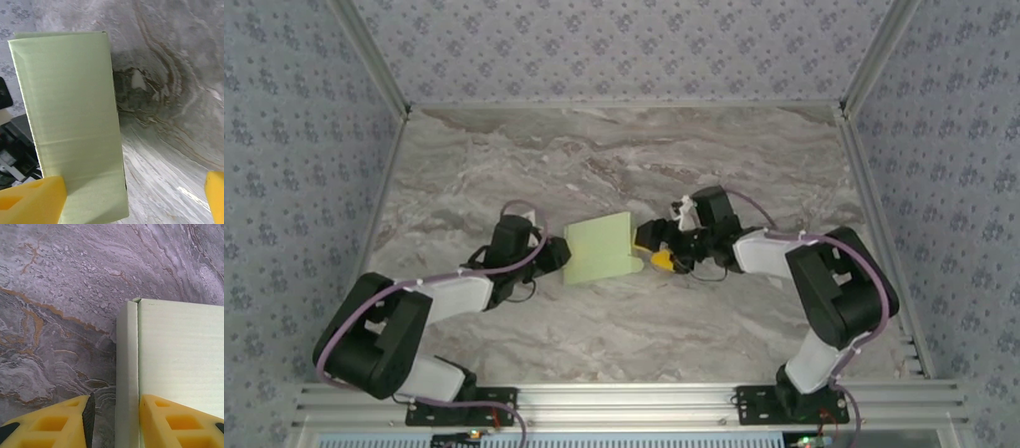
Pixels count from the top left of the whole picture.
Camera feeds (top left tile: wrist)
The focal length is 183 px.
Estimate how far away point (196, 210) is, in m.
0.14
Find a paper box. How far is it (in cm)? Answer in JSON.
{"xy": [70, 121], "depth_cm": 8.7}
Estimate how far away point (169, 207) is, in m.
0.17
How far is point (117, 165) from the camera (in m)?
0.10
